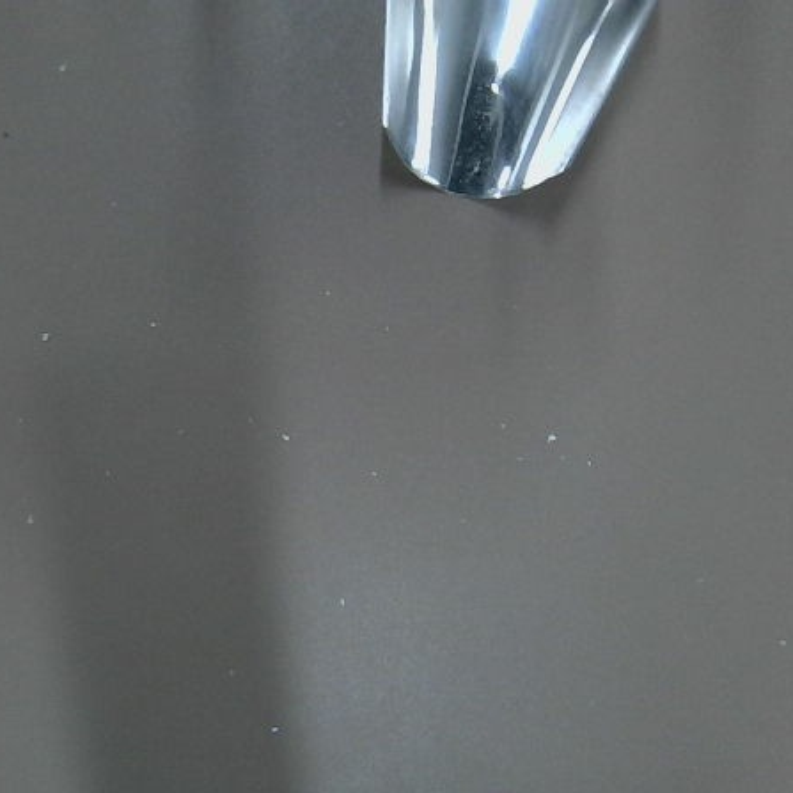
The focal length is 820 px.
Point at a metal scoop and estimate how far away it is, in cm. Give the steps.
Location: (497, 84)
Edge pixels: (384, 99), (604, 99)
Size in the image = 604 - 384 = 220 px
Real size: about 7.9 cm
Distance = focal length * real size / size in the image = 820 * 7.9 / 220 = 29.4 cm
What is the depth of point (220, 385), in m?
0.324
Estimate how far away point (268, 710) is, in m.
0.334
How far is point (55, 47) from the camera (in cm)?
31.7
